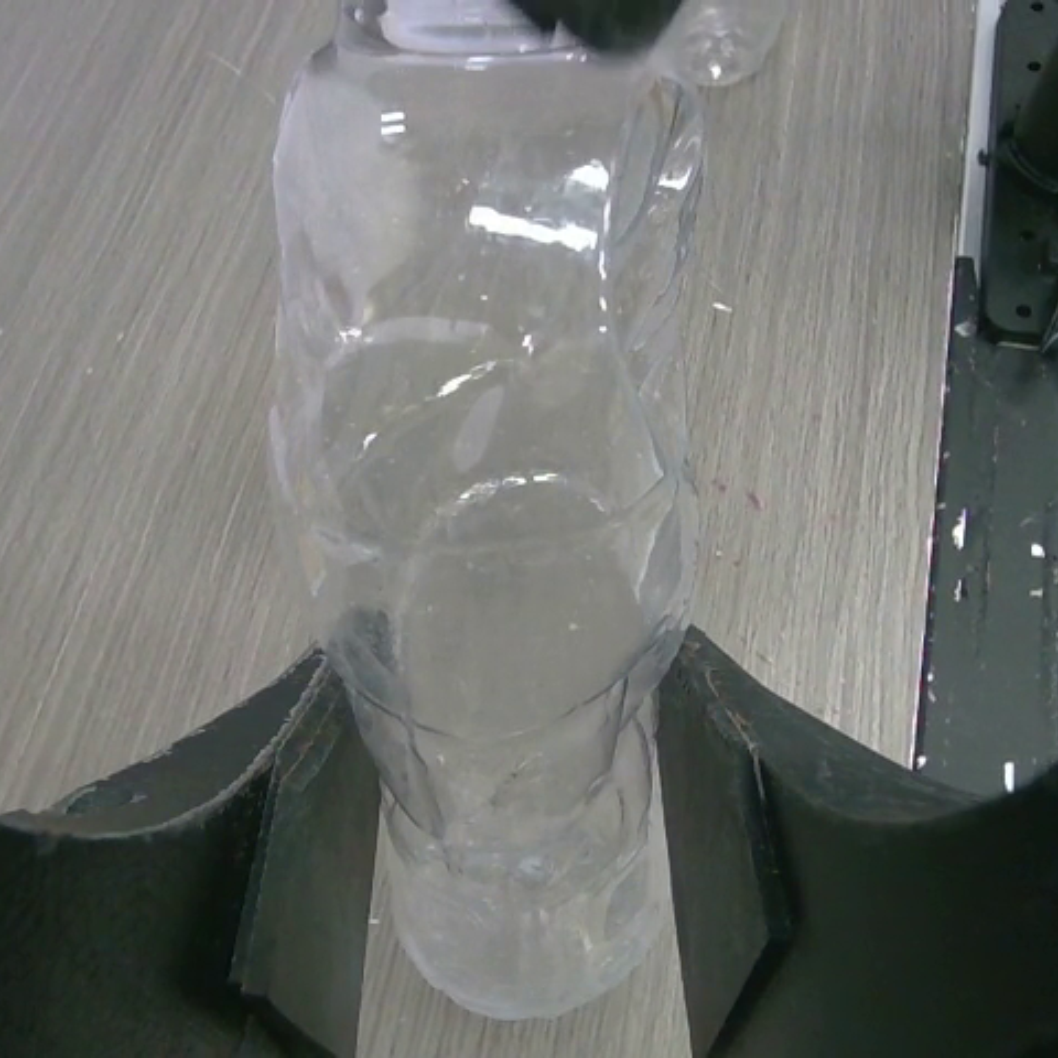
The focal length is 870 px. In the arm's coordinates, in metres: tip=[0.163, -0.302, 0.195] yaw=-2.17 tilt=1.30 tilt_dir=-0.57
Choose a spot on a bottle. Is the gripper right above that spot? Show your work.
Bottle: at (719, 42)
Spot straight below the gripper: (586, 786)
Offset right in the image ≈ 0.079 m
Offset up in the image ≈ 0.356 m
Image right, in the arm's axes = (cos(yaw), sin(yaw)) = (cos(-2.17), sin(-2.17)) = (-0.564, -0.826)
Image up, in the arm's axes = (-sin(yaw), cos(yaw)) = (0.826, -0.564)
Move = offset right · image right + offset up · image up = 0.079 · (-0.564, -0.826) + 0.356 · (0.826, -0.564) = (0.249, -0.266) m
Target = tip + move = (0.163, -0.302) + (0.249, -0.266) = (0.412, -0.568) m
Length of the move = √(0.249² + (-0.266)²) = 0.364 m
Lined up (within 0.02 m)? 0.364 ≥ 0.02, so no
